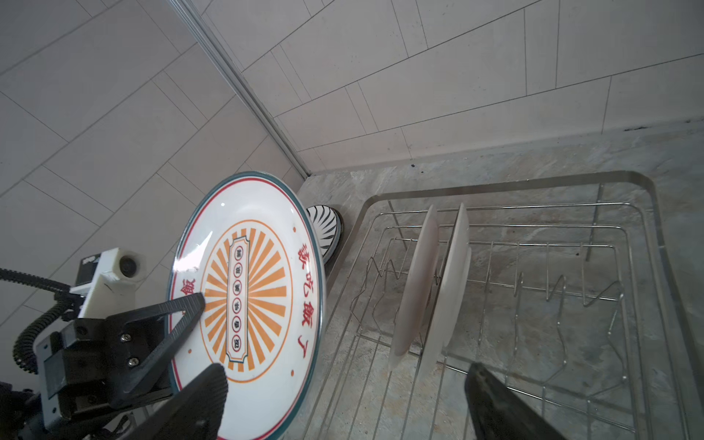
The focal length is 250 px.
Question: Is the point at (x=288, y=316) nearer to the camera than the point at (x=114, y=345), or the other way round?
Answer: the point at (x=288, y=316)

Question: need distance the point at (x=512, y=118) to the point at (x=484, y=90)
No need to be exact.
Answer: 3in

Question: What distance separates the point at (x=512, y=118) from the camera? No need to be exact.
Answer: 18in

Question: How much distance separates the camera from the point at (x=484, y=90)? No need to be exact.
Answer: 17in

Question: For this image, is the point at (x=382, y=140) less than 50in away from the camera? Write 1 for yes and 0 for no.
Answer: 1

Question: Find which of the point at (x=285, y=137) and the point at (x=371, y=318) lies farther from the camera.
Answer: the point at (x=285, y=137)

